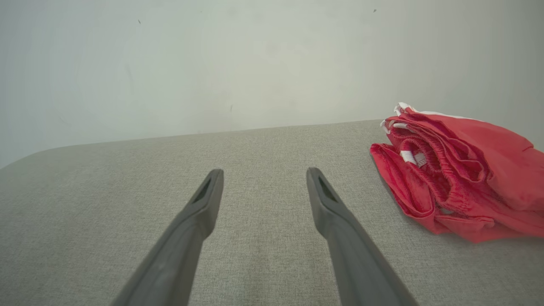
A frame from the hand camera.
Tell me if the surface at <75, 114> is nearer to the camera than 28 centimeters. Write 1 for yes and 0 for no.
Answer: 0
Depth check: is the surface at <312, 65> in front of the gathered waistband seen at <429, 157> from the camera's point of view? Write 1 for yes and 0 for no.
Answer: 0
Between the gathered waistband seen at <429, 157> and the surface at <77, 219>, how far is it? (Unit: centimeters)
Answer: About 42.5 centimeters apart.
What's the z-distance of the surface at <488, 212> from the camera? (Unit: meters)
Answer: The surface at <488, 212> sits about 0.165 meters away.
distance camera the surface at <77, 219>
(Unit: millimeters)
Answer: Its depth is about 256 millimeters.
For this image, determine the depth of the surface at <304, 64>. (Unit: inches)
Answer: Depth: 21.3 inches.
